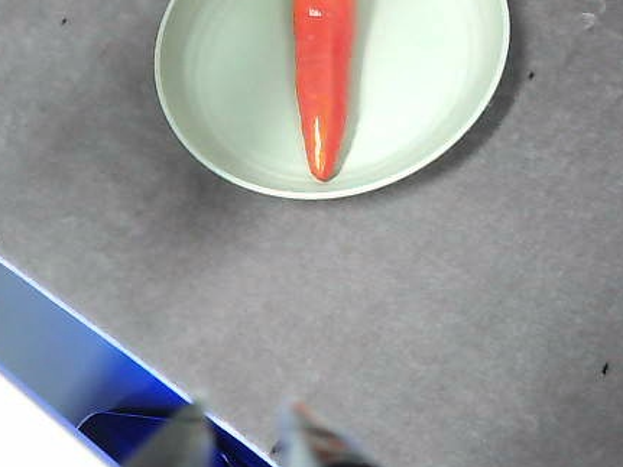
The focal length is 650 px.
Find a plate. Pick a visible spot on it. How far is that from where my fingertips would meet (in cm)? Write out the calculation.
Where the fingertips would meet: pixel (246, 412), depth ≈ 13.4 cm
Plate: pixel (424, 58), depth ≈ 37.4 cm
Forward = object depth - fingertip depth = 37.4 - 13.4 = 24.0 cm
Right of the fingertips ≈ 10.1 cm
Down from the fingertips ≈ -15.7 cm
Total distance = √(forward² + right² + down²) = √(24.0² + 10.1² + (-15.7)²) = 30.4 cm
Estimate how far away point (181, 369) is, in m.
0.352
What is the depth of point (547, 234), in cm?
33.3
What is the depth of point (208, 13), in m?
0.407
